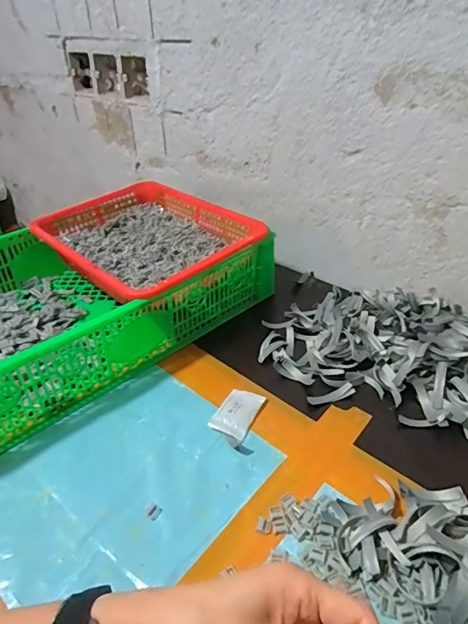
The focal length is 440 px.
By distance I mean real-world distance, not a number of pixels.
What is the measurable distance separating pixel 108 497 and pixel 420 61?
0.551 meters

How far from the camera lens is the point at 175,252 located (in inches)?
25.82

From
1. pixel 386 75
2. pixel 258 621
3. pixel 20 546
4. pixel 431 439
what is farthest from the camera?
pixel 386 75

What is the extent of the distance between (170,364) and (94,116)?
2.112 ft

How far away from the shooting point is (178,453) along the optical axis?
1.436 ft

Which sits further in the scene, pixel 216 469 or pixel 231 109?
pixel 231 109

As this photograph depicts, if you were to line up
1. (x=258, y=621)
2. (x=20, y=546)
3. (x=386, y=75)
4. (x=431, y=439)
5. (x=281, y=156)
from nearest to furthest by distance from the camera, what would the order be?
(x=258, y=621), (x=20, y=546), (x=431, y=439), (x=386, y=75), (x=281, y=156)

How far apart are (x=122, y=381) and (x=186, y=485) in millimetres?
167

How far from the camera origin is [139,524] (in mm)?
379

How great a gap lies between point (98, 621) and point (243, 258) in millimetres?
435

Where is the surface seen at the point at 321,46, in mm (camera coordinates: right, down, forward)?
(108, -329, 547)

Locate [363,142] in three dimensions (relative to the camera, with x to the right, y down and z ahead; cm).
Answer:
(16.7, -21.9, 57.0)

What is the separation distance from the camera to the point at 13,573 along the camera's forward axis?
0.348m

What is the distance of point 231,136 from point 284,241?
0.623 ft

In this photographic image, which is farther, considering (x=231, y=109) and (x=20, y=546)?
(x=231, y=109)

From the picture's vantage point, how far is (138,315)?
507 millimetres

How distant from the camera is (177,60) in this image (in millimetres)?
703

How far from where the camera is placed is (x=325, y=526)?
37.0 cm

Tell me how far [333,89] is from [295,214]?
18.7 cm

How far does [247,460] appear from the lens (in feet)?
1.409

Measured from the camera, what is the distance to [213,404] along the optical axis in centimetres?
49.8

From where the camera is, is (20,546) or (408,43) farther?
(408,43)

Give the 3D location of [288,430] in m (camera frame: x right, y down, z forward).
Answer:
(0.056, 0.124, 0.462)
